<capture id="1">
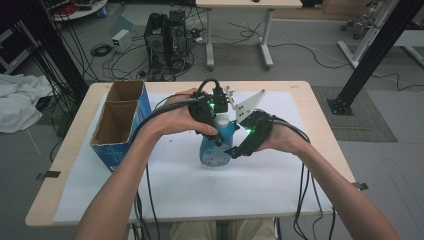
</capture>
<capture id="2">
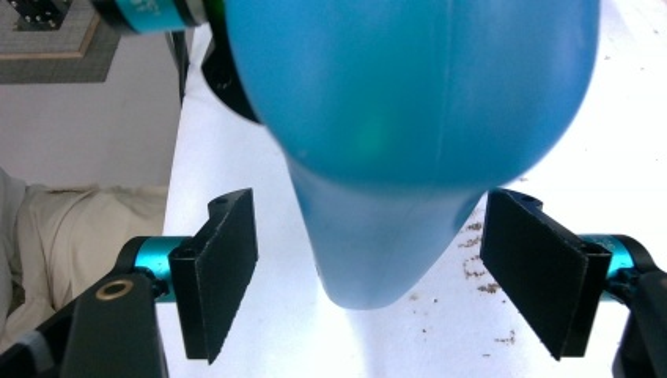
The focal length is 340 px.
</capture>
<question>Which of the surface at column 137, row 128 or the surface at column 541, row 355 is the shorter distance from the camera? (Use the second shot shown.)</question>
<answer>The surface at column 541, row 355</answer>
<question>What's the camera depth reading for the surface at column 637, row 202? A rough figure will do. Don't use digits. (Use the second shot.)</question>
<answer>Twenty-six centimetres</answer>
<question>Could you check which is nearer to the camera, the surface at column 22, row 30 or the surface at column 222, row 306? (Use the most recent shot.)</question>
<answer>The surface at column 222, row 306</answer>
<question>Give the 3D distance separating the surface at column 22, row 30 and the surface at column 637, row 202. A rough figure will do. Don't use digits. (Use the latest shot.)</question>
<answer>One hundred eighty-one centimetres</answer>
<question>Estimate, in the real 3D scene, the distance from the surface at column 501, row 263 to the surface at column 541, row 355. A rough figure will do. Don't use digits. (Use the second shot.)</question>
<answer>Seventeen centimetres</answer>
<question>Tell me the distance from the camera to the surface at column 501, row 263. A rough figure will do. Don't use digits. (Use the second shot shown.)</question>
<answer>Ten centimetres</answer>
